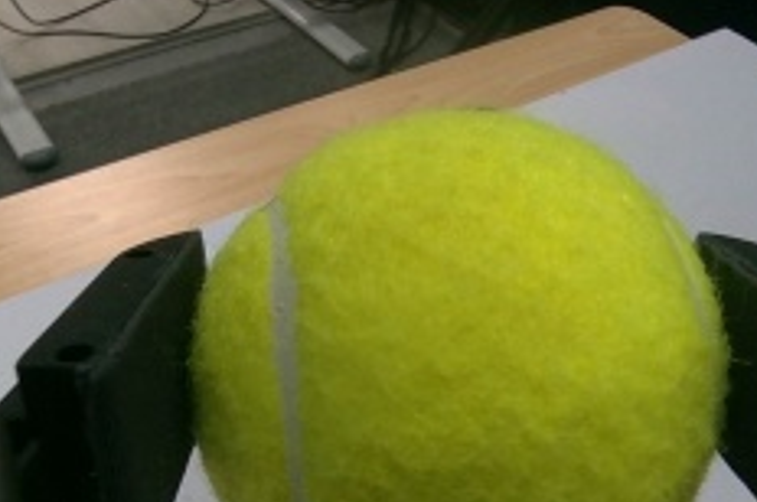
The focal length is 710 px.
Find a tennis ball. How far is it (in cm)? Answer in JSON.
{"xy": [461, 350], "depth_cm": 7.6}
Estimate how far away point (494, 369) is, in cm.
7.6
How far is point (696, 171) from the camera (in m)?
0.446
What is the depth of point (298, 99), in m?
1.686
